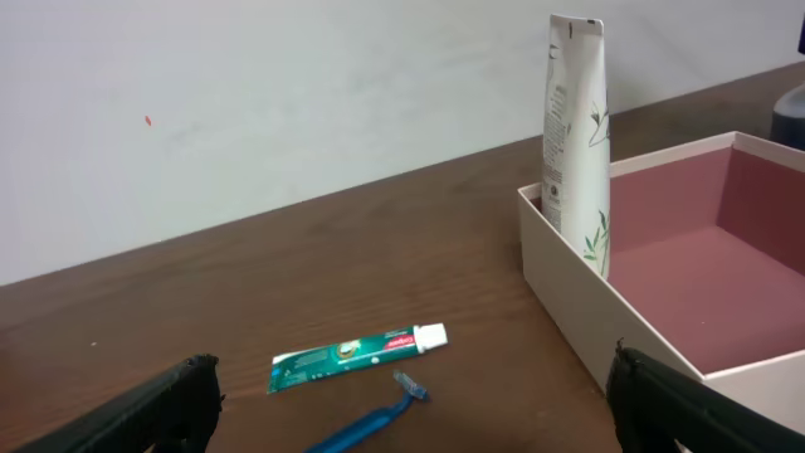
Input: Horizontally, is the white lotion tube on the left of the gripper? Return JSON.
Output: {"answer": false}
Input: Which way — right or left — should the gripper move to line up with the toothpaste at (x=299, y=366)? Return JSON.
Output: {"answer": "left"}
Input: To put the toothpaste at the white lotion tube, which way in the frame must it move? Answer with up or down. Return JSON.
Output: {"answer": "up"}
